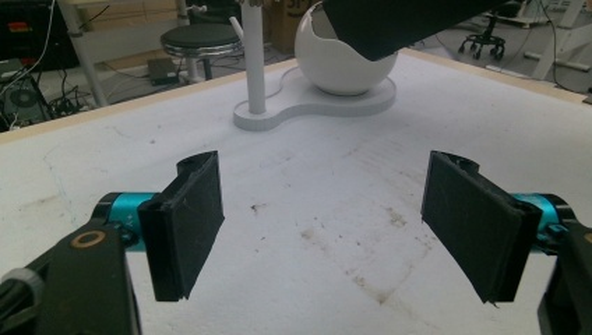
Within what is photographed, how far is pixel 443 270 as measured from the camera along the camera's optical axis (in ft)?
0.688

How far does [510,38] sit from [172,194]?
4.029 meters

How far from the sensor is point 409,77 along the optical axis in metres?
0.512

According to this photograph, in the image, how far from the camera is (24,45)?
2.075 meters

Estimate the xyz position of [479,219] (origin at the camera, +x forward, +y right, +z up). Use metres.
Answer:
(0.081, 0.049, -0.014)

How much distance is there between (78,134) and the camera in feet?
1.106

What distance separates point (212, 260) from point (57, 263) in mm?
160

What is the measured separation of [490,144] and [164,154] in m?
0.360

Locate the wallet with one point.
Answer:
(398, 24)

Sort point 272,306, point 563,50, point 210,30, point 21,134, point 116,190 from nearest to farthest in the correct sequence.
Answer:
point 272,306 → point 116,190 → point 21,134 → point 210,30 → point 563,50

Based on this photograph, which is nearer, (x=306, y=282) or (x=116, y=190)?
(x=306, y=282)

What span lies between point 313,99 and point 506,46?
11.088 feet

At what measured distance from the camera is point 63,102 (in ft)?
5.424

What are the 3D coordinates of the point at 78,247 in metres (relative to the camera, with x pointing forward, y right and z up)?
(0.062, -0.045, -0.017)

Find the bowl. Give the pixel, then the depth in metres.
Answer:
(342,59), 0.352 metres

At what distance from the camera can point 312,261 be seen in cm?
21.2

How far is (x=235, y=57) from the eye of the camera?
2475 mm

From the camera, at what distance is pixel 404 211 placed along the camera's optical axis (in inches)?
10.02

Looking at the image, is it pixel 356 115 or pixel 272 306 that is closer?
pixel 272 306
